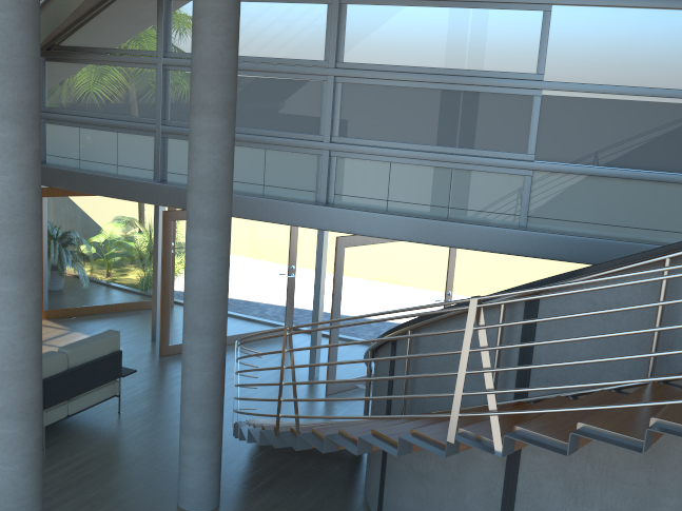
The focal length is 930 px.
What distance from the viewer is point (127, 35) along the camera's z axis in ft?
41.6

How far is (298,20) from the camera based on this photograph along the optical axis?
1141 cm

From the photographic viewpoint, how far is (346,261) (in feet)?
36.8

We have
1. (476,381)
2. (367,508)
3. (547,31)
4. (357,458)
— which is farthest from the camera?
(547,31)

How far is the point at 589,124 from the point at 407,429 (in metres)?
5.78

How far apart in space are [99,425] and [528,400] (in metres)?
5.53

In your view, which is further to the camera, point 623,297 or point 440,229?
point 440,229

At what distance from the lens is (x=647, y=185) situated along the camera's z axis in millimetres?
10279

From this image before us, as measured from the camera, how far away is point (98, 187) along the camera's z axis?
12919 mm

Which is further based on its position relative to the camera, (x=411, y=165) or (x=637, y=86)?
(x=411, y=165)

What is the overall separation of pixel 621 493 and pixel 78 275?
10.1 m

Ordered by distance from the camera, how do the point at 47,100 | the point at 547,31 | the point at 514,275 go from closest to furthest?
the point at 547,31
the point at 47,100
the point at 514,275

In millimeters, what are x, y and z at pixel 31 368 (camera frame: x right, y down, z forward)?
(-1940, 706, 5771)

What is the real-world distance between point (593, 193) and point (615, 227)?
44cm

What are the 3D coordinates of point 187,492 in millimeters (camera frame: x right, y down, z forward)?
(-1358, 2093, 8134)

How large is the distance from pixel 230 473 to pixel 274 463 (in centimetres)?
52

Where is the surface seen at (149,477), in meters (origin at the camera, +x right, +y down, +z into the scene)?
(-1.82, 2.12, 8.76)

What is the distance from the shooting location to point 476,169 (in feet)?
35.5

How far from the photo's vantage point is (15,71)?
537 cm

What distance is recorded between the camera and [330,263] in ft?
63.5

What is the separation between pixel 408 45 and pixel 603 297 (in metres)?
5.89

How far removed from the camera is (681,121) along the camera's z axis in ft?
33.1

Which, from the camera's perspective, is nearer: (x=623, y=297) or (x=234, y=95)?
(x=623, y=297)
